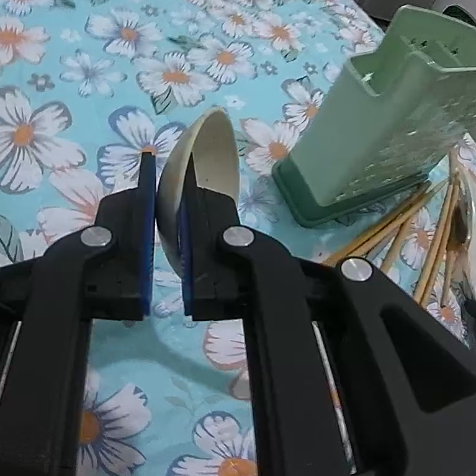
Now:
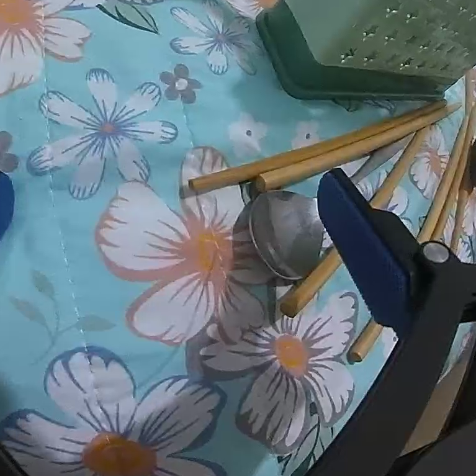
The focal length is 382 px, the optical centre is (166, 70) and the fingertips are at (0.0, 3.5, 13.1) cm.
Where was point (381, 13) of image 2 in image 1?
[362, 169]
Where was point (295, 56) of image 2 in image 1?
[304, 201]
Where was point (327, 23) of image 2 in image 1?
[324, 180]
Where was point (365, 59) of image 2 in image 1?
[354, 191]
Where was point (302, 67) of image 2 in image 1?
[310, 208]
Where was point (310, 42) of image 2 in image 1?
[314, 192]
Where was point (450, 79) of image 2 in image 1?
[433, 162]
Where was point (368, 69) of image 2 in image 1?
[359, 194]
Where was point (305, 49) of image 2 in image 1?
[311, 197]
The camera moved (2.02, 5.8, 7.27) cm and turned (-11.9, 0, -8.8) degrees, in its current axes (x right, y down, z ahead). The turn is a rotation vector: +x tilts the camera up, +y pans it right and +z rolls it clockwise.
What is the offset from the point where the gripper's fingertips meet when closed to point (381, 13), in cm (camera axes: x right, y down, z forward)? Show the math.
Match in image 1: (362, 169)
Lens distortion: too large to triangulate
Depth ≈ 14.2 cm
Right of the camera ≈ 9.1 cm
Down from the camera ≈ -2.4 cm
Offset = (right, down, depth) - fingertips = (9.1, -2.4, 14.2) - (0.0, 3.5, 13.1) = (9.1, -5.9, 1.1) cm
Would closing now pinch that exact spot? no
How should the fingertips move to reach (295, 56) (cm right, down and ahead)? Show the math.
Match in image 1: (304, 201)
Lens distortion: too large to triangulate
Depth ≈ 17.8 cm
Right of the camera ≈ 6.2 cm
Down from the camera ≈ -0.6 cm
Offset = (right, down, depth) - fingertips = (6.2, -0.6, 17.8) - (0.0, 3.5, 13.1) = (6.2, -4.1, 4.7) cm
Would closing now pinch that exact spot? no
